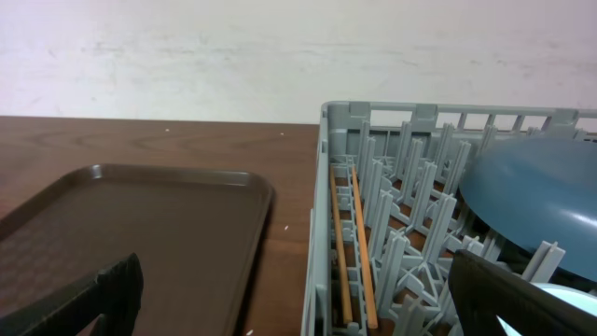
less depth (the spot at 523,63 vs the spot at 26,297): The spot at 26,297
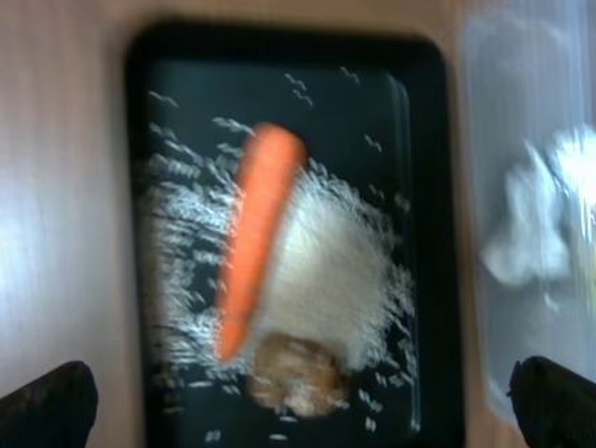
less depth (the spot at 356,33 vs the spot at 491,282): The spot at 356,33
